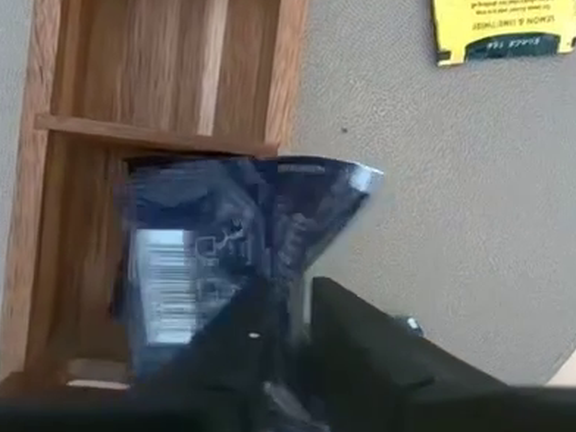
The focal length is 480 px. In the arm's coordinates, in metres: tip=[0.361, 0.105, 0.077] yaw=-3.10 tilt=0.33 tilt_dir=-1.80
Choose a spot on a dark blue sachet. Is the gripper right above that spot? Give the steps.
Dark blue sachet: at (224, 249)
Where the gripper would land: (257, 252)
Gap right in the picture ≈ -0.016 m
Gap up in the picture ≈ 0.010 m
Picture right, in the arm's axes = (cos(yaw), sin(yaw)) = (cos(-3.10), sin(-3.10)) = (-0.999, -0.042)
Picture up, in the arm's axes = (-sin(yaw), cos(yaw)) = (0.042, -0.999)
Move = gap right × picture right + gap up × picture up = -0.016 × (-0.999, -0.042) + 0.010 × (0.042, -0.999) = (0.016, -0.009) m
New position = tip + move = (0.361, 0.105) + (0.016, -0.009) = (0.377, 0.096) m
Distance to move = √(0.016² + (-0.009)²) = 0.018 m
Lined up (within 0.02 m)? 0.018 < 0.02, so yes
